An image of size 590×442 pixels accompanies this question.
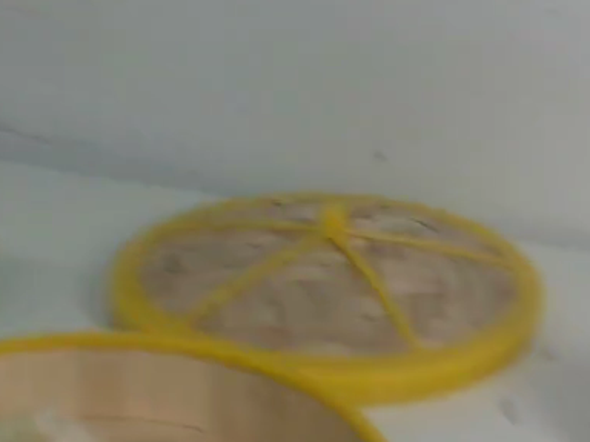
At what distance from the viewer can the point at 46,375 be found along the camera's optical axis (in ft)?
1.754

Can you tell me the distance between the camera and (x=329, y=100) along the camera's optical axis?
2.714 ft

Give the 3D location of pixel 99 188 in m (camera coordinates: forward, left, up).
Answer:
(0.862, 0.121, 0.020)

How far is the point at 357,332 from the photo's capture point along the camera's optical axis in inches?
25.28

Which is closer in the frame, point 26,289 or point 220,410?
point 220,410

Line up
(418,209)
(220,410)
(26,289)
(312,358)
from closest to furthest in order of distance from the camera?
(220,410)
(312,358)
(26,289)
(418,209)

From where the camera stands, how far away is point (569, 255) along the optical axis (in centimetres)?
78.7

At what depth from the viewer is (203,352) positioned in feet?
1.754

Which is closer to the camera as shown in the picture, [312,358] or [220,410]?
[220,410]

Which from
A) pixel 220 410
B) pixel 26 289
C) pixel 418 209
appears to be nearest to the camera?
pixel 220 410

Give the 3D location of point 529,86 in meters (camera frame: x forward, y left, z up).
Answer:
(0.785, -0.130, 0.074)

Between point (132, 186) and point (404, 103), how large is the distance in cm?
17.7

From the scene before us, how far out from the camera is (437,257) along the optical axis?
0.713 m

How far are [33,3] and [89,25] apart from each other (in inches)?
1.54

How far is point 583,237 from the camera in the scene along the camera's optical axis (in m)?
0.807

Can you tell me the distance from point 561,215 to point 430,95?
10.2cm

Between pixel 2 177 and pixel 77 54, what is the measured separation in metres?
0.090

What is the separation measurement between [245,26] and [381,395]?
28.9 cm

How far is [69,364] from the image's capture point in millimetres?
536

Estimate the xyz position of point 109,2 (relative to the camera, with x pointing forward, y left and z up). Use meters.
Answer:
(0.851, 0.112, 0.132)

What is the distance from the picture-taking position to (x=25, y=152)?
91.1 centimetres

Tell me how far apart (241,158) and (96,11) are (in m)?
0.125

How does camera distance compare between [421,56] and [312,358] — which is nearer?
[312,358]
